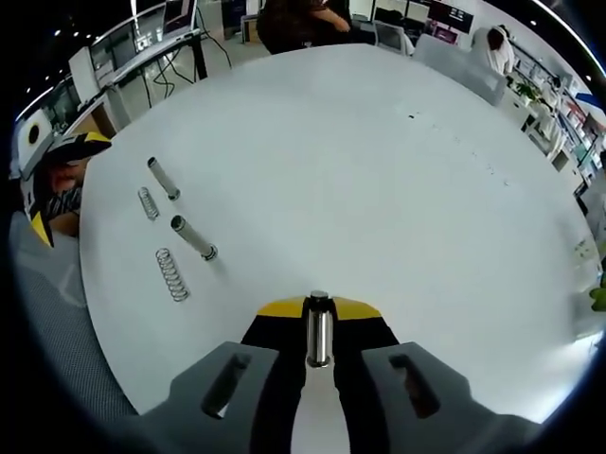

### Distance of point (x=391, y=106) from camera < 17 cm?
no

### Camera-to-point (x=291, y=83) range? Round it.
38 cm

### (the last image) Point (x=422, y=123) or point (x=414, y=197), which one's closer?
point (x=414, y=197)

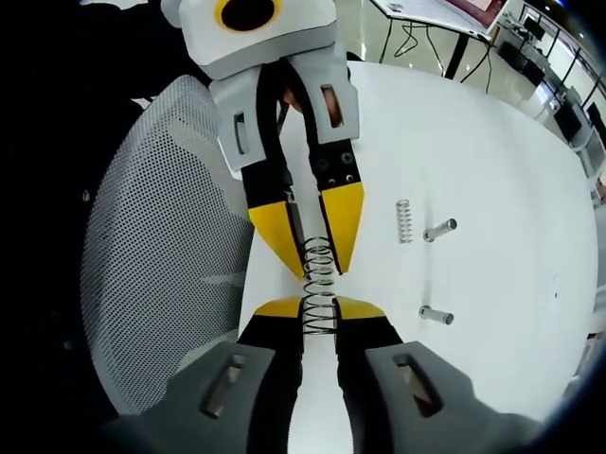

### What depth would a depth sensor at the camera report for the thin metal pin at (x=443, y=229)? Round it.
18 cm

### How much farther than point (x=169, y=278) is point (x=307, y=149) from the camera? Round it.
11 cm

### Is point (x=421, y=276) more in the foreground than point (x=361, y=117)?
yes

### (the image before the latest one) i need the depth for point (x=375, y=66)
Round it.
49 cm

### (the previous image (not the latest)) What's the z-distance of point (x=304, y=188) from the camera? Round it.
21 cm

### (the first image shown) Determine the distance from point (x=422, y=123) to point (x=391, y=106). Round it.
8 cm

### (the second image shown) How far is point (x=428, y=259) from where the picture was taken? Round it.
21 cm

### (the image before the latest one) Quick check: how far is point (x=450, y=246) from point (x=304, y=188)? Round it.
17 cm

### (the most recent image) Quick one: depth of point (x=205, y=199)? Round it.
21 cm

